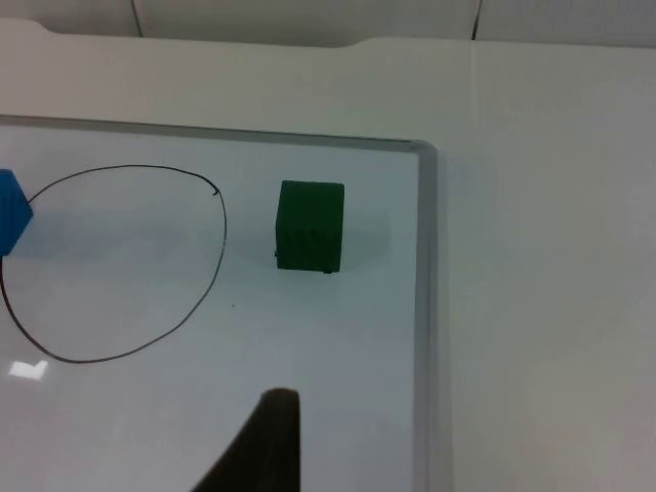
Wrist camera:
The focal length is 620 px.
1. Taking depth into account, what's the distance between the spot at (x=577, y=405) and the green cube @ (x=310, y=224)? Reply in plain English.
Close to 0.22 m.
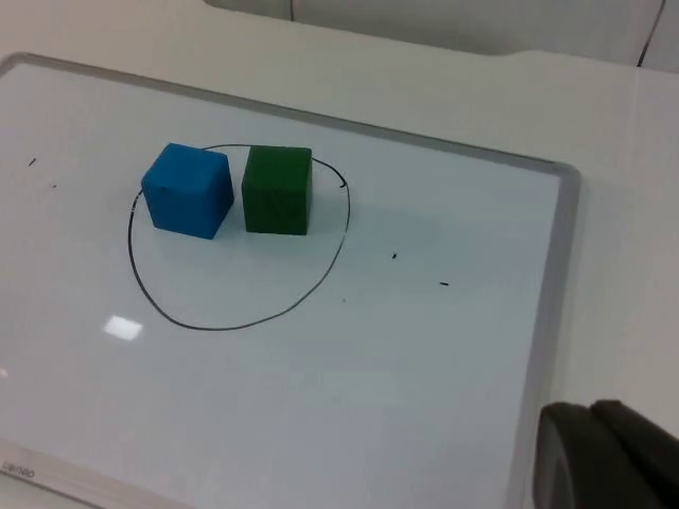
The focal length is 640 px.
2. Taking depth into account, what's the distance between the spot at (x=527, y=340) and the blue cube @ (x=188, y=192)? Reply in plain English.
Close to 0.26 m.
